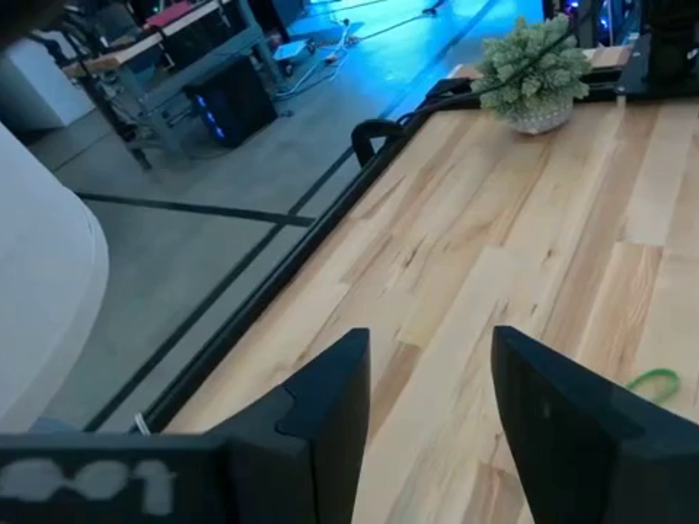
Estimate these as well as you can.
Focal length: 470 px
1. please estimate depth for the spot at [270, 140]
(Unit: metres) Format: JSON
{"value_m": 3.440}
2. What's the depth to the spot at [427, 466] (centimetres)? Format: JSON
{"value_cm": 36.1}
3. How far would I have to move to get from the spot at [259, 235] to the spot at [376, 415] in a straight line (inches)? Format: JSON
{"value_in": 84.7}
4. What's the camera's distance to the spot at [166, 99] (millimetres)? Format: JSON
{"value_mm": 3484}
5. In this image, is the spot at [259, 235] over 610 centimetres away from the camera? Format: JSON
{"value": false}
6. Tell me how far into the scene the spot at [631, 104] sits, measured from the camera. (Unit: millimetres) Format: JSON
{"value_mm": 621}
